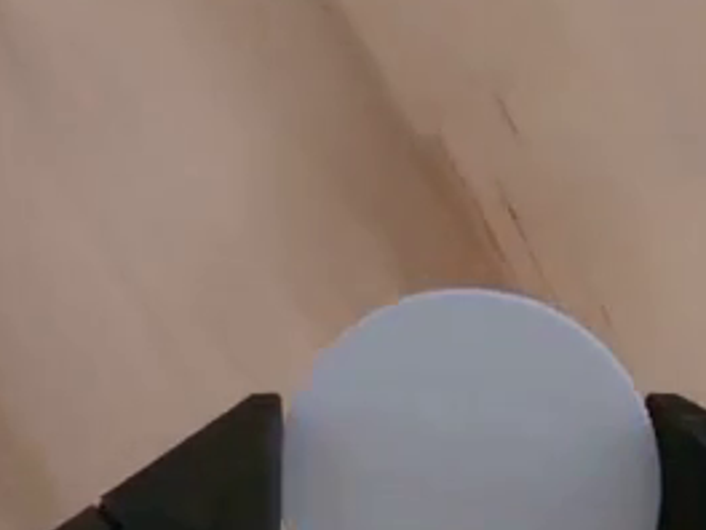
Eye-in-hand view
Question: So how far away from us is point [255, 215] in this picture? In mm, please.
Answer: Roughly 213 millimetres from the viewpoint.

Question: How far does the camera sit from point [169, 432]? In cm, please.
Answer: Approximately 22.0 centimetres.

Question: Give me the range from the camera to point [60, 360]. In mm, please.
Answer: It's about 220 millimetres away.

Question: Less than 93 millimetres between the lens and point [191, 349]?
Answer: Nope.

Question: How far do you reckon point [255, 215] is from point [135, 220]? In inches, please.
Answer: About 1.2 inches.

